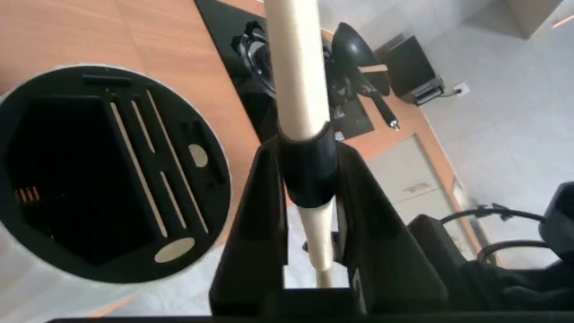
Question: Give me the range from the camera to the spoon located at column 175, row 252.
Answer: 16.5 cm.

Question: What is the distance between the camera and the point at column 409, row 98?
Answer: 165.6 cm.

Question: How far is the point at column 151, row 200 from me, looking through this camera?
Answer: 16.9 cm.

